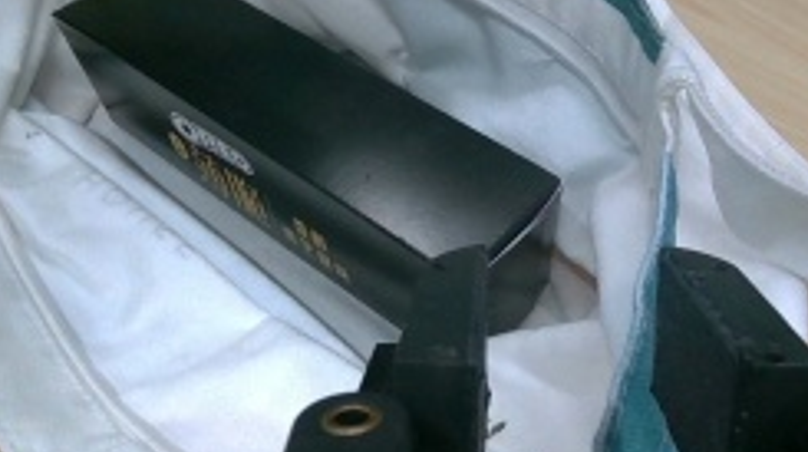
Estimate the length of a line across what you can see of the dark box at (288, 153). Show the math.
Actual size ~ 19.3 cm
Edge pixels: (56, 19), (536, 297)
Size in pixels = sqrt((536 - 56)**2 + (297 - 19)**2) = 555 px
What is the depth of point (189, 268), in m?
0.233
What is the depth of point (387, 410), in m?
0.070
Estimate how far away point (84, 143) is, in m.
0.267
